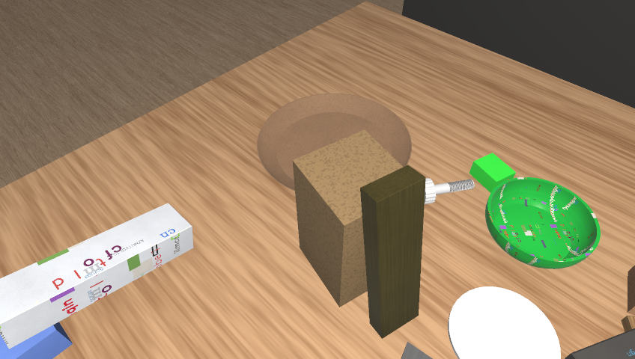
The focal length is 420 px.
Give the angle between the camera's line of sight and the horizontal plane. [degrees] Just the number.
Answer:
48
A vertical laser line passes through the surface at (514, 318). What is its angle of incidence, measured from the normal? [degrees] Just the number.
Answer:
0
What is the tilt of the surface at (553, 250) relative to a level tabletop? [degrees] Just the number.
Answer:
0
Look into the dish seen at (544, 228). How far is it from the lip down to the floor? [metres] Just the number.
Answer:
0.03
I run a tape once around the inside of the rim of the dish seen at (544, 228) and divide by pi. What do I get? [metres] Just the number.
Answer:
0.10
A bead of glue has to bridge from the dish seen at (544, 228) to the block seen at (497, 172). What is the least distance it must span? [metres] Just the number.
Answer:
0.01
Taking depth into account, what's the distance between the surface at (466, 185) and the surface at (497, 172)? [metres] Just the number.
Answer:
0.04
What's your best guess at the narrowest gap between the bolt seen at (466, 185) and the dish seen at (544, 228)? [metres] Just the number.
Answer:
0.02
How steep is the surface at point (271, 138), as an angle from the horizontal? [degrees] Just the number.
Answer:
31
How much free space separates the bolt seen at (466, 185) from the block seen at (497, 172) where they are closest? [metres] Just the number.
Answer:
0.02
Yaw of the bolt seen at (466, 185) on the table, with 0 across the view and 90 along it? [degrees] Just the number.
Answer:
11
